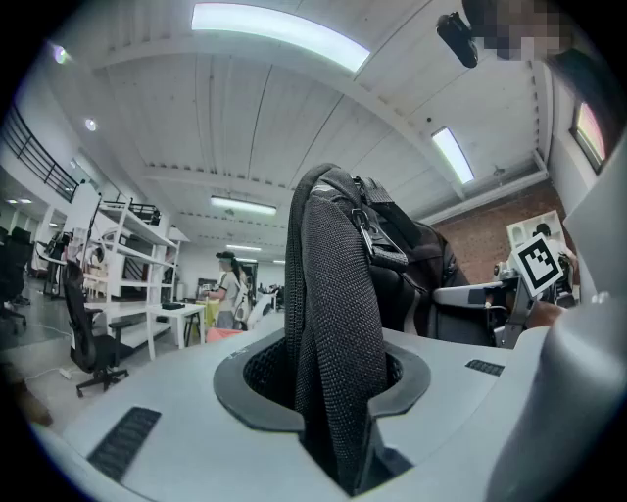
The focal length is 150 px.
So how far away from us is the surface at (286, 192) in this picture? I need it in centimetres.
267.2 centimetres.
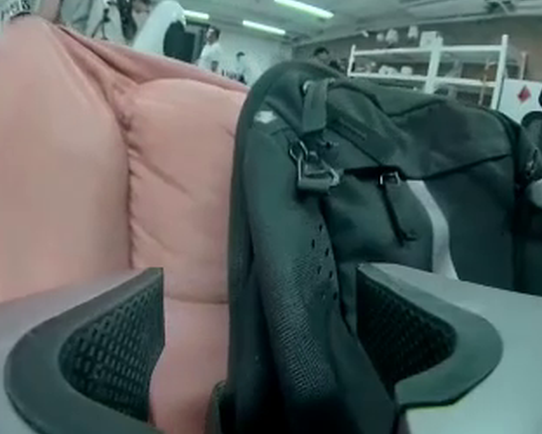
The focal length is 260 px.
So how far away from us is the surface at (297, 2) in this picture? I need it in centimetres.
370.3 centimetres.
